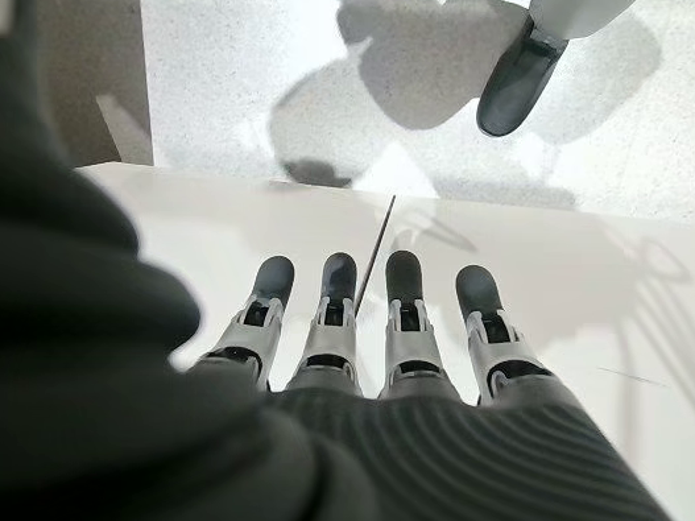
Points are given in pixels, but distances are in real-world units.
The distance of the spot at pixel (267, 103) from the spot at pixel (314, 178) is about 122 mm.
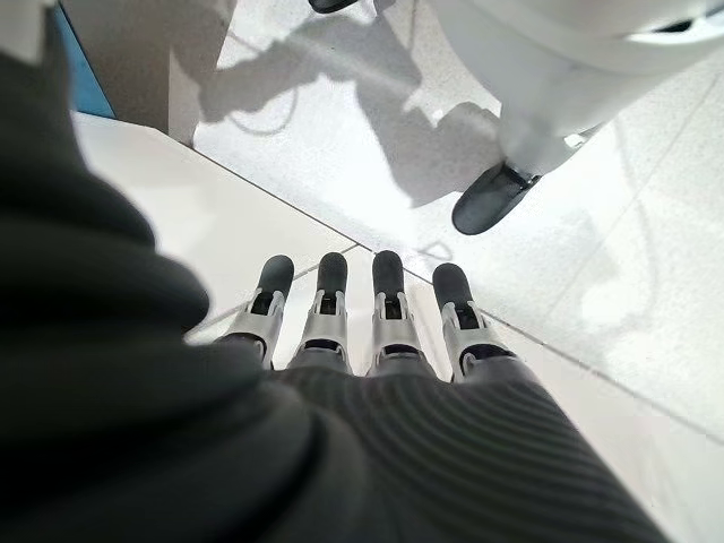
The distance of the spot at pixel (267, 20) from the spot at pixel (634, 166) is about 589 mm.
